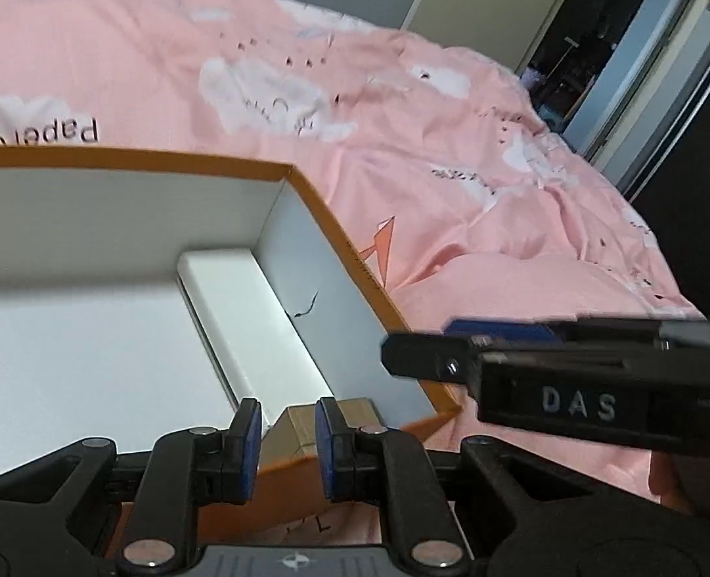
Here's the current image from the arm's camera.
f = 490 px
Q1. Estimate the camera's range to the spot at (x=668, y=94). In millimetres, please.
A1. Approx. 1637 millimetres

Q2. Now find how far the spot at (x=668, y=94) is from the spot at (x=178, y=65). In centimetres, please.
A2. Approx. 200 centimetres

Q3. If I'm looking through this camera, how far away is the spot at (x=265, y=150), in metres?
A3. Approx. 0.46 metres

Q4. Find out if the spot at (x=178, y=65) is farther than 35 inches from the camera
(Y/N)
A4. N

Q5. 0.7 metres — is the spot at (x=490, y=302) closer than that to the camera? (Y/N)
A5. Y

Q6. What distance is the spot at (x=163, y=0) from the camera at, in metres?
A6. Approx. 0.75 metres

